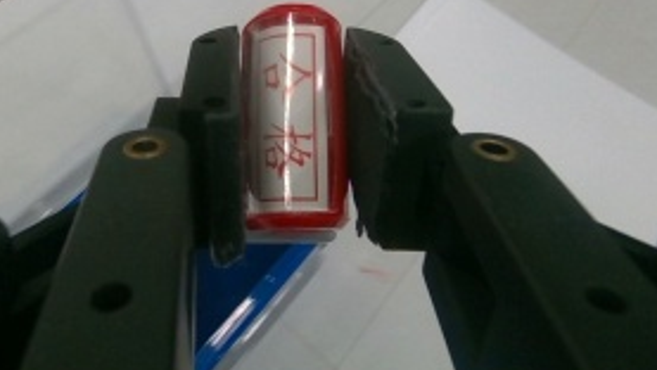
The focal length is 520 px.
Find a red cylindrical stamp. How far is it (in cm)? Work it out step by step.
Pixel: (292, 46)
Opposite edges: (290, 5), (298, 228)
Size in pixels = sqrt((298 - 290)^2 + (228 - 5)^2) = 223 px
Real size ≈ 4.6 cm
Distance = focal length * real size / size in pixels = 520 * 4.6 / 223 = 10.7 cm
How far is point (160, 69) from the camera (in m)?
0.25
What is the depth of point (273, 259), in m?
0.20
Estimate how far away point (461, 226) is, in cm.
7.7
